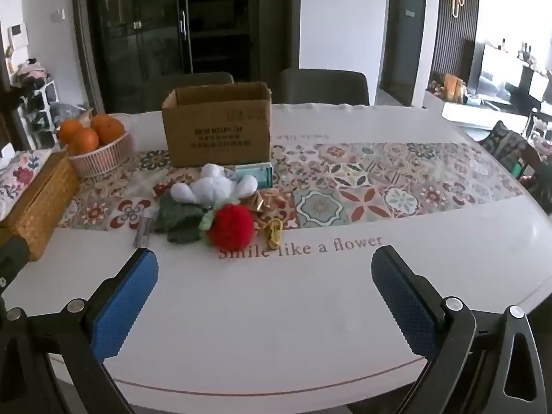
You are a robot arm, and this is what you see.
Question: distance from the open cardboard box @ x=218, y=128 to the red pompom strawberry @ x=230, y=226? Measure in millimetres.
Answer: ~245 millimetres

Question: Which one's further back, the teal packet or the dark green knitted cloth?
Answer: the teal packet

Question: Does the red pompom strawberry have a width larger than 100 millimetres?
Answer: no

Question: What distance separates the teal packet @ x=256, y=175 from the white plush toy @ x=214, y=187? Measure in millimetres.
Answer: ~91 millimetres

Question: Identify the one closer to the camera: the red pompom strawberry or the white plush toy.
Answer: the red pompom strawberry

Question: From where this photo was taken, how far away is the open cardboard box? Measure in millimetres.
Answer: ~541 millimetres

